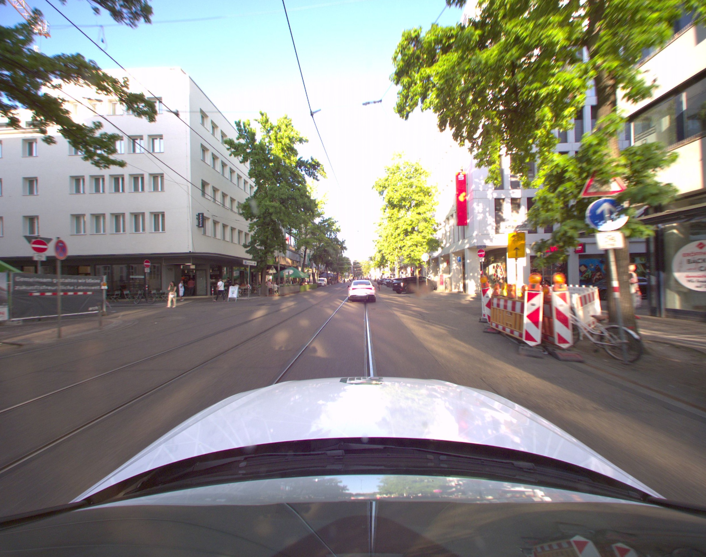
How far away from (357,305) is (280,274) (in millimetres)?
23384

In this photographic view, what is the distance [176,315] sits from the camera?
12796 millimetres

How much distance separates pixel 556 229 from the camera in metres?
4.68

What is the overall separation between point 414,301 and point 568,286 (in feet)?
30.2

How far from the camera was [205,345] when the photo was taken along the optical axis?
6.55 m

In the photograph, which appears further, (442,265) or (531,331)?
(442,265)

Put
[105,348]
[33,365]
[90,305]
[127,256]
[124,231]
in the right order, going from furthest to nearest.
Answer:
1. [124,231]
2. [127,256]
3. [90,305]
4. [105,348]
5. [33,365]

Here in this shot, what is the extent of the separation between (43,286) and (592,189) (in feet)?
60.6

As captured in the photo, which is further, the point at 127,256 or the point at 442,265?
the point at 442,265

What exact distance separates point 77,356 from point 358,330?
651 cm

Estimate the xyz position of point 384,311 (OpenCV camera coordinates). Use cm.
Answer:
(125, 158, 1247)

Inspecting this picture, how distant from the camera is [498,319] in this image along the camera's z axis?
7.27 metres

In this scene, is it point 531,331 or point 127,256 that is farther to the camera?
point 127,256

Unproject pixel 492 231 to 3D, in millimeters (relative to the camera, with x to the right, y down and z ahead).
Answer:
(10421, -3492, 20517)

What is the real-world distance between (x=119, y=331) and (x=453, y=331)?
10929 mm

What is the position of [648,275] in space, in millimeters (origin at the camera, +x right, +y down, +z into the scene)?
(9606, -49, 8724)

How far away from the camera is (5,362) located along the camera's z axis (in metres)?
5.41

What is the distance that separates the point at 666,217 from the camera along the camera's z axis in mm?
6904

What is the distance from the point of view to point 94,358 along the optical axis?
556 centimetres

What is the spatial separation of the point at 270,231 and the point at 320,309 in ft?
45.8

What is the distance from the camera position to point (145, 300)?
63.5ft

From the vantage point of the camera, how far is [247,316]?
38.9ft

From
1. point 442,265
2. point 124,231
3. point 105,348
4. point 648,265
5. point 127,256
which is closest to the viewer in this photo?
point 105,348
